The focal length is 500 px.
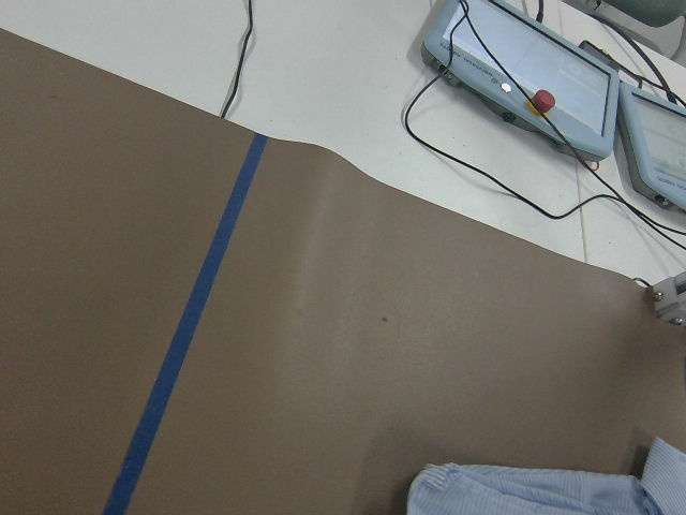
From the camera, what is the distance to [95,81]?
13.61 inches

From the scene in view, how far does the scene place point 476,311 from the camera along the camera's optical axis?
1.212 ft

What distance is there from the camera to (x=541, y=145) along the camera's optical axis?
68.5cm

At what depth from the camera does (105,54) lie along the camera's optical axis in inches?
19.50

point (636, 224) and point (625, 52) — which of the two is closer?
point (636, 224)

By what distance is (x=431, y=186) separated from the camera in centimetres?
57.0

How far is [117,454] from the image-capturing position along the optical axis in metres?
0.245

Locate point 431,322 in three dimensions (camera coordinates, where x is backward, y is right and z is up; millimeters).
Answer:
(-350, 62, -43)

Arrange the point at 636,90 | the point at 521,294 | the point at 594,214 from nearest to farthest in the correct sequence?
1. the point at 521,294
2. the point at 594,214
3. the point at 636,90

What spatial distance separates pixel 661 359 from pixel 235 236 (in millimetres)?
361

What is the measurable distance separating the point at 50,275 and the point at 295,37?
1.473 feet

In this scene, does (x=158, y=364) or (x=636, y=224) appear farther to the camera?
(x=636, y=224)

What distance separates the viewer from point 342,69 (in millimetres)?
612

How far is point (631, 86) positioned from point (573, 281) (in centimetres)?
54.2

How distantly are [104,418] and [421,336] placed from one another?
0.198 metres

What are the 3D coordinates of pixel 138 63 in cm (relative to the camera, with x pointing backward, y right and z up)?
(-50.4, -20.7, 19.9)

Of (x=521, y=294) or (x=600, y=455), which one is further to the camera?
(x=521, y=294)

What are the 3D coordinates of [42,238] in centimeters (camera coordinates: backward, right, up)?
(-28.1, -17.0, 1.2)

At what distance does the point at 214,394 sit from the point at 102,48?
399 mm

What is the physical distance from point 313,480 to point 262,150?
227mm

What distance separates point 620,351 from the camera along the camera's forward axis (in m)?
0.402

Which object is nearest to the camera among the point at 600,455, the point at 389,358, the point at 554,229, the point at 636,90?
the point at 389,358

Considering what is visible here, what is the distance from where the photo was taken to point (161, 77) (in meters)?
0.505
